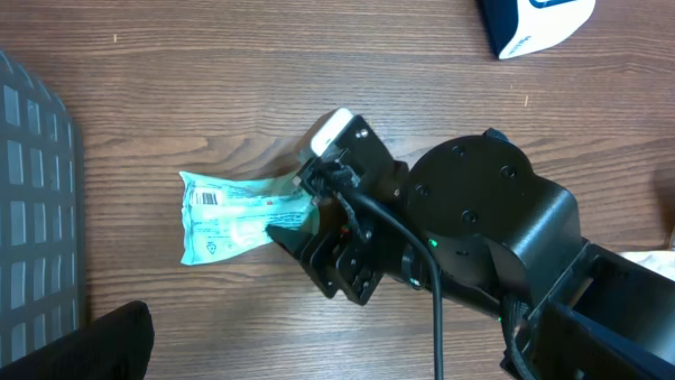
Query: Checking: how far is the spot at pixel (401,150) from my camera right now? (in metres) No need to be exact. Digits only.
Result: 0.38
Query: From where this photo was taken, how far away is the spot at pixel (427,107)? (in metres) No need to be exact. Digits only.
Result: 0.39
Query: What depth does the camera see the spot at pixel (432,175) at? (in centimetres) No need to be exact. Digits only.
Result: 17
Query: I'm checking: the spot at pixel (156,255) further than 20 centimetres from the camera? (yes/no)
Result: yes
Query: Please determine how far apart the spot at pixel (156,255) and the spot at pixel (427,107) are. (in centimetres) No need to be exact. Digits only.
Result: 31
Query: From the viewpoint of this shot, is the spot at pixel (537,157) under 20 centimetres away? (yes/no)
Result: no
